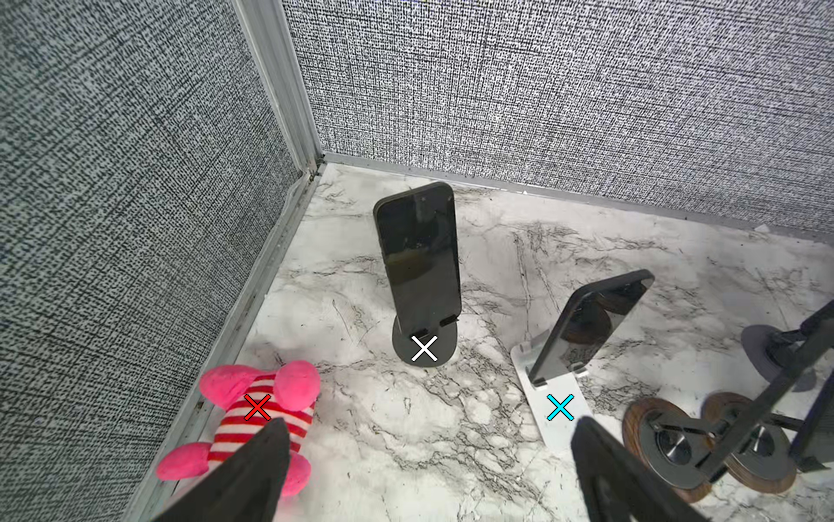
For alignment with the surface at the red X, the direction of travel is left.
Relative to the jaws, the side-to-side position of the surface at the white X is 0.003 m left.
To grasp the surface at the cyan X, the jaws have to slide right.
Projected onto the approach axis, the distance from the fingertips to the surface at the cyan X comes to 0.168 m.
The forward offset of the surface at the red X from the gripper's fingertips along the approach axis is 0.121 m.
